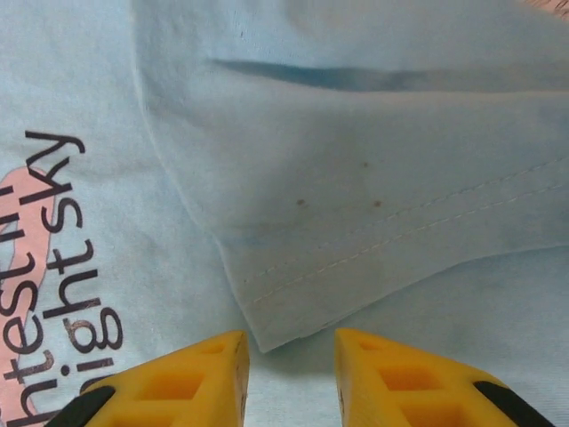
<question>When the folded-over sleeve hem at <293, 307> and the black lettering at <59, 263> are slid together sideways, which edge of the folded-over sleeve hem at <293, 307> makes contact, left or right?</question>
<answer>Left.</answer>
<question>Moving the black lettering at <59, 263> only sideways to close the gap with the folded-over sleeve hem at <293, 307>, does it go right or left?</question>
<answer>Right.</answer>
